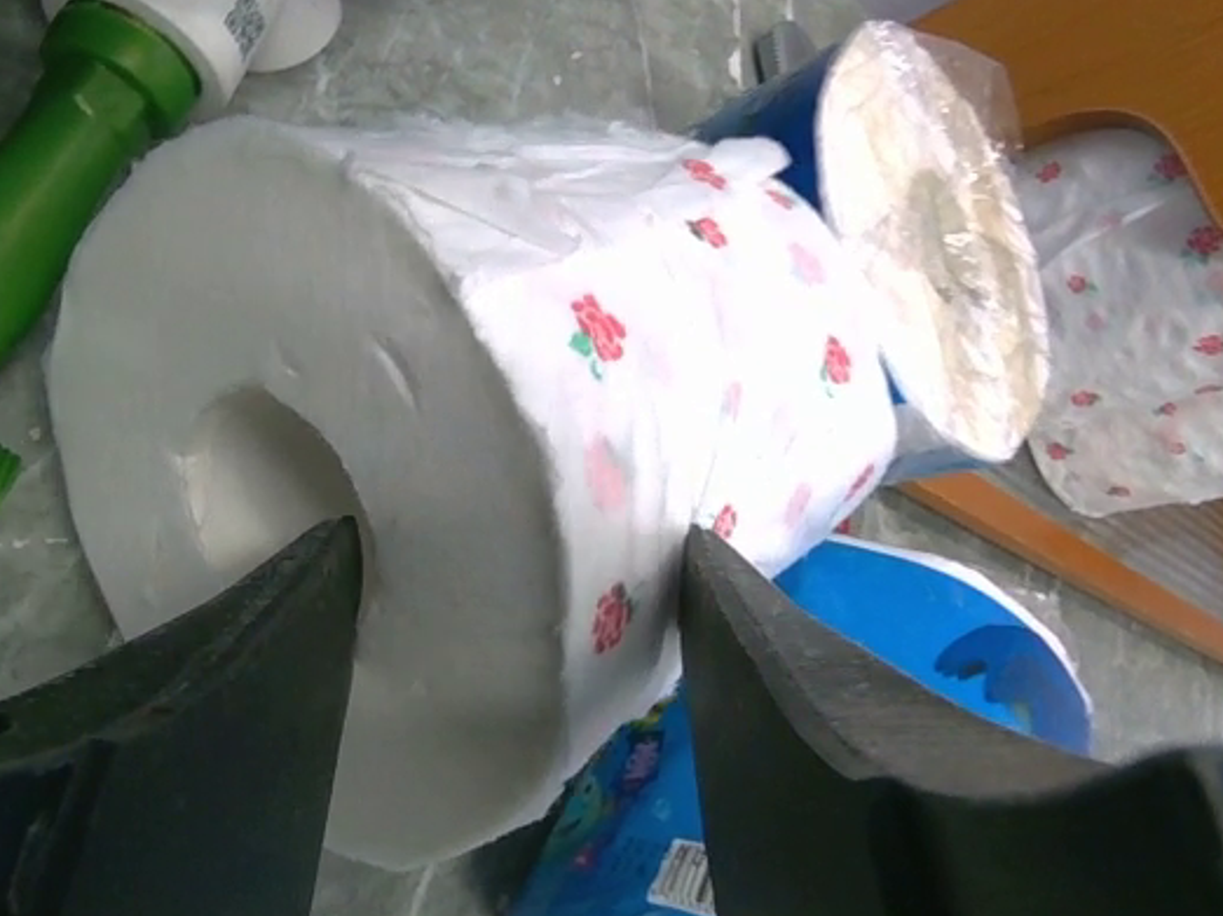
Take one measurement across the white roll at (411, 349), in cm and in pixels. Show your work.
Actual span ≈ 9.8 cm
Edge pixels: (196, 127), (675, 622)
Span in pixels = sqrt((675 - 196)^2 + (622 - 127)^2) = 689 px
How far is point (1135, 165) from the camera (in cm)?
32.3
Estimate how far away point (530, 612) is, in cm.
12.6
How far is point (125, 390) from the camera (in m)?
0.169
